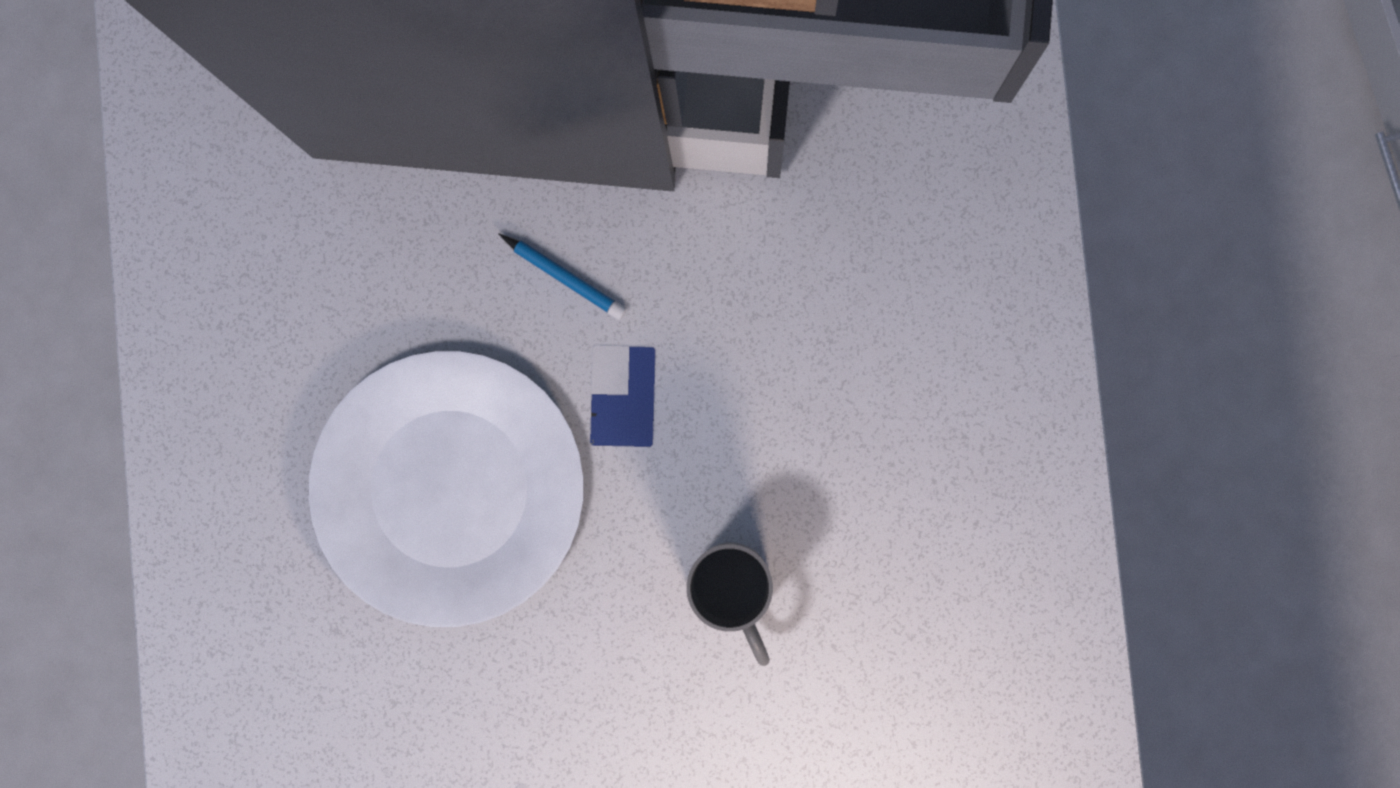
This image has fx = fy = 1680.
Find the depth of the card located at (x=622, y=396). That's 4.7ft.
how far is the card located at (x=622, y=396) from the point at (x=882, y=104) in real life Looks like 1.1ft.
Depth of the mug located at (x=732, y=592) from the viewer? Roughly 4.7ft from the viewpoint.
What's the distance from my viewpoint to the plate located at (x=445, y=489)? 4.7ft from the camera.
Estimate the distance from the camera to the marker located at (x=565, y=277). Somewhere near 4.7ft.
What depth would a depth sensor at the camera report for the point at (x=1234, y=70)? 6.9ft or so.
